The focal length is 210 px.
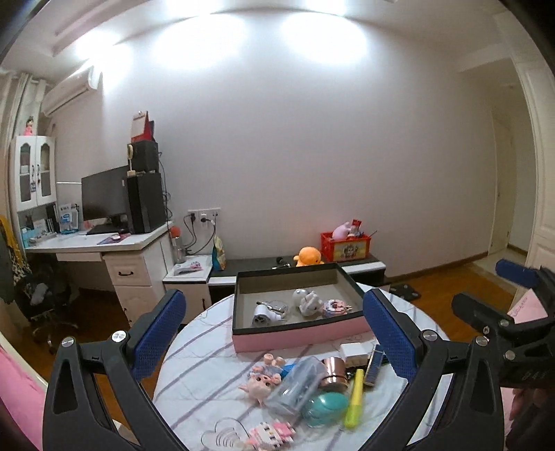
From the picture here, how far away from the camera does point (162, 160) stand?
136.4 centimetres

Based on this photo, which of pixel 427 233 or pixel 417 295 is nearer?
pixel 417 295

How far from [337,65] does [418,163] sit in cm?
109.1

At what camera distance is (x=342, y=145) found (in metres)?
1.449

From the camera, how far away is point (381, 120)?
141.9 cm

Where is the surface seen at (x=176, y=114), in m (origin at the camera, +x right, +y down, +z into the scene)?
(-0.705, -0.831, 1.291)

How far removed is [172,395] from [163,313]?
28.5 centimetres

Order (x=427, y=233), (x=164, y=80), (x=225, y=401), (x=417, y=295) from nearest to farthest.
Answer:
(x=225, y=401) < (x=164, y=80) < (x=417, y=295) < (x=427, y=233)

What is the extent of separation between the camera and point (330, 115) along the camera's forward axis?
1.388 meters

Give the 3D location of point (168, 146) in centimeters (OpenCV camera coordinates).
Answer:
(-75.3, -59.3, 134.3)

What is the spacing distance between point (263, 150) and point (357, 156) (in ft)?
2.340

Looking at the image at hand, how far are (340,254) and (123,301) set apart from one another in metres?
1.460

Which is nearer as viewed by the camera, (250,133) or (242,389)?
(242,389)

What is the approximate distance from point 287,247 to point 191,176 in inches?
34.31

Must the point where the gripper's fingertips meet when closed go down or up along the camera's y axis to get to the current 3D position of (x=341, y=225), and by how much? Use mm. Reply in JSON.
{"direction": "up", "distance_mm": 53}

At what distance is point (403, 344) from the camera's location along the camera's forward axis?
0.203 ft

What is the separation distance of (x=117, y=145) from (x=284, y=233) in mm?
1535

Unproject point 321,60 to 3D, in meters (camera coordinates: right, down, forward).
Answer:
(0.384, -1.317, 1.270)

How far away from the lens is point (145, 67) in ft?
3.776

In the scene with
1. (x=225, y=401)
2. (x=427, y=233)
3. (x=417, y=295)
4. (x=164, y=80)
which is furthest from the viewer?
(x=427, y=233)

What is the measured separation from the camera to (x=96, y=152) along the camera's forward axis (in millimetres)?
1281

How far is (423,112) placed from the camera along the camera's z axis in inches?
55.65

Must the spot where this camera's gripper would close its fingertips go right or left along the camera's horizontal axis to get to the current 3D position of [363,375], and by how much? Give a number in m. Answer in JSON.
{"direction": "right", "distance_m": 0.139}

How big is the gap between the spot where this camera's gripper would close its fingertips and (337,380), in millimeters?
224

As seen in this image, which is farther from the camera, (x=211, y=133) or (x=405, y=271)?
(x=405, y=271)

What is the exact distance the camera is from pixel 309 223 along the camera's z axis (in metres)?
1.564

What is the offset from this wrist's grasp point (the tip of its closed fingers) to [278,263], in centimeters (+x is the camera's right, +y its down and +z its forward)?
(3.9, 20.5, 131.2)
